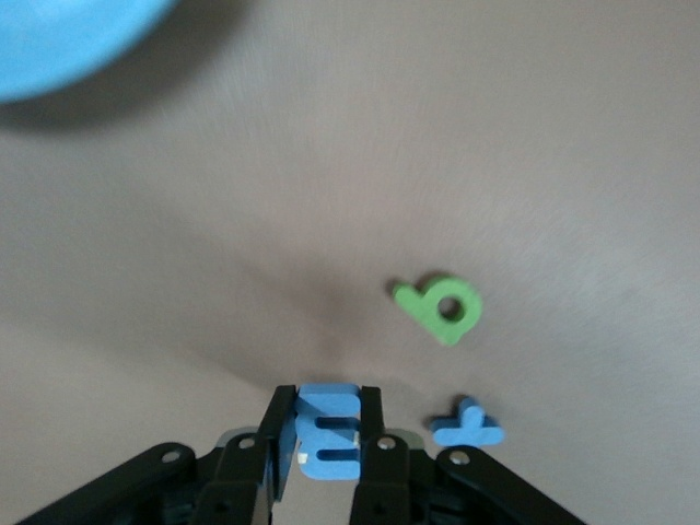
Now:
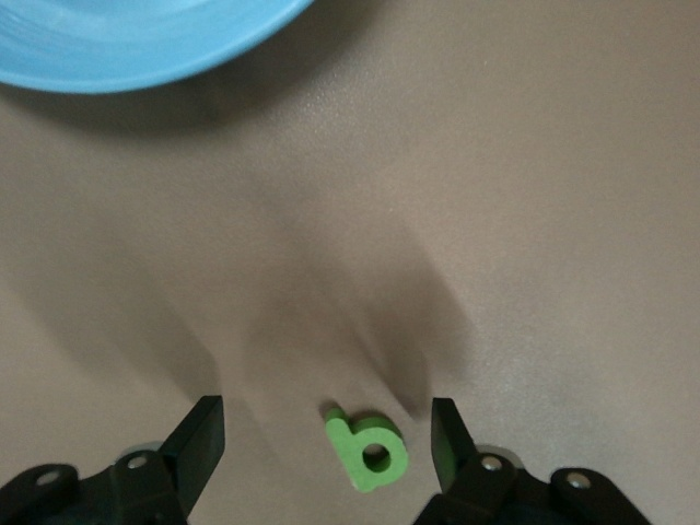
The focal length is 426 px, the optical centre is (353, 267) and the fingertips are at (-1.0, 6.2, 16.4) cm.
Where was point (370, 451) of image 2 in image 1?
[445, 308]
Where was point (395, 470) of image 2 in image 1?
[473, 313]
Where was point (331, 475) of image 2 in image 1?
[418, 340]
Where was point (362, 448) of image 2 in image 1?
[435, 306]
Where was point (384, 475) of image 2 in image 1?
[465, 321]
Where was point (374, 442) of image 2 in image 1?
[444, 296]
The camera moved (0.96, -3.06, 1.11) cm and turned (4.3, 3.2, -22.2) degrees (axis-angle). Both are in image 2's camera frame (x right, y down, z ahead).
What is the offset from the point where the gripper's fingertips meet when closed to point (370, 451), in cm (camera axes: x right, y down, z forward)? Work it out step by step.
In image 1: (445, 308)
Lens distortion: small
With the camera's turn undone = (445, 308) rotated by (-4.3, -3.2, 22.2) degrees = (394, 367)
Shift in y = 367 - 451 = -84 px
Pixels from centre = 367 - 267 = 100 px
Depth = (focal length · move down - pixels from centre · move ahead) / shift = (426 · (-3.06) - 100 · 1.11) / (-84) = (-1303.56 - 111) / (-84) = -1414.56 / (-84) = 16.8 cm
Right of the camera = (x - centre x) · depth / focal length = (370 - 353) · 16.8 / 426 = 0.7 cm
Down from the camera = (y - centre y) · depth / focal length = (451 - 267) · 16.8 / 426 = 7.3 cm
From the fingertips = (right, down, depth) - fingertips = (0.7, 7.3, 16.8) - (-1.0, 6.2, 16.4) = (1.7, 1.1, 0.4) cm
If I closed now, would that point be between the fingertips? maybe
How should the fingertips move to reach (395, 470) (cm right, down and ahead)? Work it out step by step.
In image 1: (473, 313)
Lens distortion: small
With the camera's turn undone = (473, 313) rotated by (-4.3, -3.2, 22.2) degrees = (418, 382)
Shift in y = 382 - 470 = -88 px
Pixels from centre = 382 - 267 = 115 px
Depth = (focal length · move down - pixels from centre · move ahead) / shift = (426 · (-3.06) - 115 · 1.11) / (-88) = (-1303.56 - 127.65) / (-88) = -1431.21 / (-88) = 16.3 cm
Right of the camera = (x - centre x) · depth / focal length = (395 - 353) · 16.3 / 426 = 1.6 cm
Down from the camera = (y - centre y) · depth / focal length = (470 - 267) · 16.3 / 426 = 7.8 cm
From the fingertips = (right, down, depth) - fingertips = (1.6, 7.8, 16.3) - (-1.0, 6.2, 16.4) = (2.6, 1.6, -0.1) cm
If I closed now, would that point be between the fingertips? maybe
